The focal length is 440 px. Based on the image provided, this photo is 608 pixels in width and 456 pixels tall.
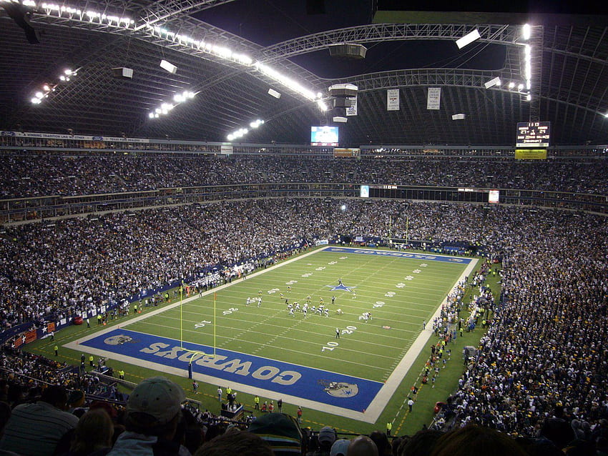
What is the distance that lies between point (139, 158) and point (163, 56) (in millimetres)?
21787

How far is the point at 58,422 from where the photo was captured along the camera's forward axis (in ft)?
11.2

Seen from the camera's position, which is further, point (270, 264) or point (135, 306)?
point (270, 264)

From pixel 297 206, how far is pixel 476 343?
156 feet

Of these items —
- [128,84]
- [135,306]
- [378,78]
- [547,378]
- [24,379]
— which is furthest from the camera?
[378,78]

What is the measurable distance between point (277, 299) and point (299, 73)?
97.2 feet

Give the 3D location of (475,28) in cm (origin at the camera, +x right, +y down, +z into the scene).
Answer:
(1246, -1455, 3203)

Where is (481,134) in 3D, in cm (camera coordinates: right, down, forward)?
(2669, -1418, 6638)

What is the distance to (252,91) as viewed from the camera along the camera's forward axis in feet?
190

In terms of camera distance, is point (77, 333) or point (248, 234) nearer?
point (77, 333)

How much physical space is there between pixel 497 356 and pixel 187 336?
19376 millimetres

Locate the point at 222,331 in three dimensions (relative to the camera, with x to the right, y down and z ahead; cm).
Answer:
(-566, 721, 3070)

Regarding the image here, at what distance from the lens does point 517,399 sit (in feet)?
59.6

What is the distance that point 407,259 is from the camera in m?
54.8

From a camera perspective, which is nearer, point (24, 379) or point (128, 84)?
point (24, 379)

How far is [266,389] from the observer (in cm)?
2278

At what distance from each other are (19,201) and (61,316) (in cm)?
1577

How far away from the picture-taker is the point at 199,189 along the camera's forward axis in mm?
62938

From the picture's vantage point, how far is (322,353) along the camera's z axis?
27.2 meters

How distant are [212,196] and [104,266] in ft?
92.0

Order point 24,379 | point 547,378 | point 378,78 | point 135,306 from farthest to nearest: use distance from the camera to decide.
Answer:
1. point 378,78
2. point 135,306
3. point 547,378
4. point 24,379

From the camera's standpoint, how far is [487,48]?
4853 cm

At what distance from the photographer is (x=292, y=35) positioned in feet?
149
